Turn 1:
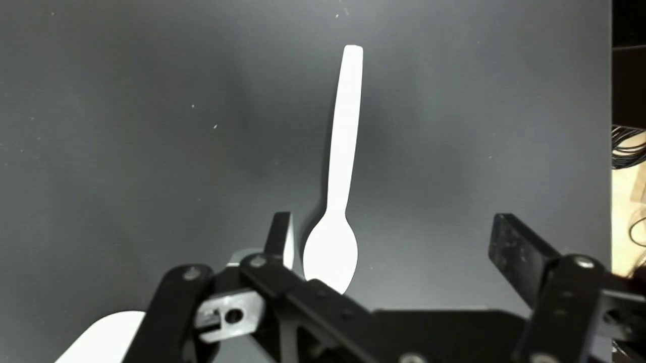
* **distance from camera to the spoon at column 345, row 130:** 20.4 cm
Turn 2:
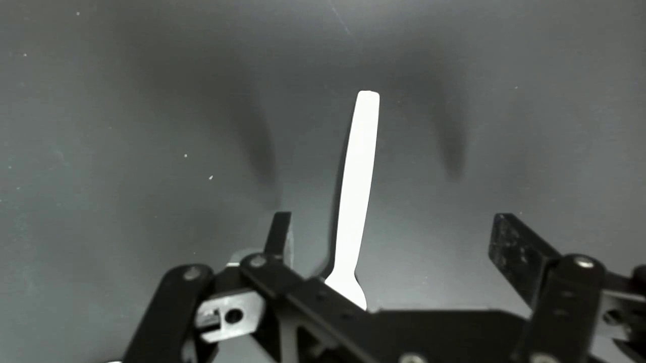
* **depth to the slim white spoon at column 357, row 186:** 18.1 cm
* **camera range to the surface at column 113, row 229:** 18.8 cm
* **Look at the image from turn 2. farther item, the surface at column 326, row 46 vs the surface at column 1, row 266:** The surface at column 1, row 266
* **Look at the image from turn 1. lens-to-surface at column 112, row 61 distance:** 19.0 cm
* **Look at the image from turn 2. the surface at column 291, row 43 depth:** 16.2 cm
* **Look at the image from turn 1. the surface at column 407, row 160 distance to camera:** 21.3 cm
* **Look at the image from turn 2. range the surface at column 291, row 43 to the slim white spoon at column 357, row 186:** 7.2 cm
